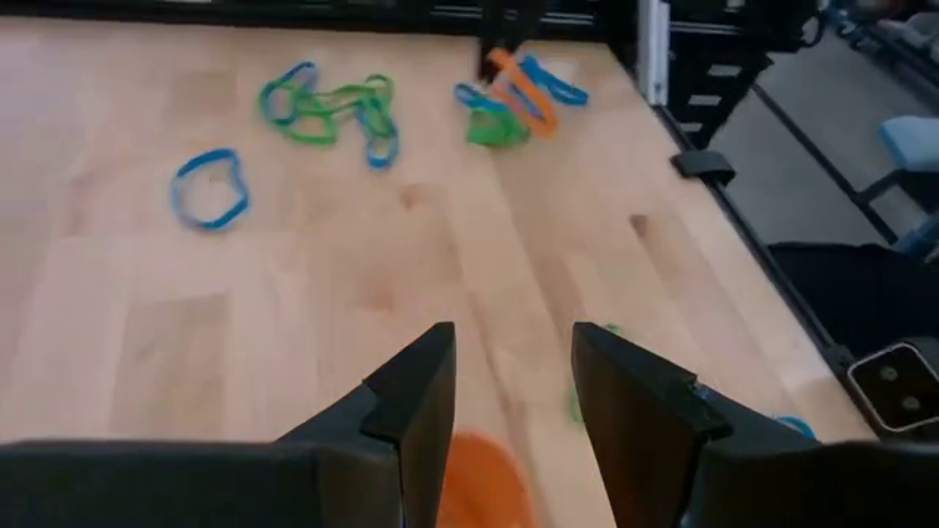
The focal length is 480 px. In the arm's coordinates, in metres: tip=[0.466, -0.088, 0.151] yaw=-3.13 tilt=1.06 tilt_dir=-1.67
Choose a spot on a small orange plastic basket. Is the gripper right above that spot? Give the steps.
Small orange plastic basket: pixel (484, 499)
Going straight down, the gripper lands at: (439, 513)
Offset right in the image ≈ 0.016 m
Offset up in the image ≈ -0.001 m
Image right, in the arm's axes = (cos(yaw), sin(yaw)) = (cos(-3.13), sin(-3.13)) = (-1.000, -0.012)
Image up, in the arm's axes = (-sin(yaw), cos(yaw)) = (0.012, -1.000)
Move = offset right * image right + offset up * image up = 0.016 * (-1.000, -0.012) + (-0.001) * (0.012, -1.000) = (-0.016, 0.001) m
Goal = tip + move = (0.466, -0.088) + (-0.016, 0.001) = (0.450, -0.087) m
Length of the move = sqrt((-0.016)^2 + 0.001^2) = 0.016 m
Lined up (within 0.02 m)? 0.016 < 0.02, so yes
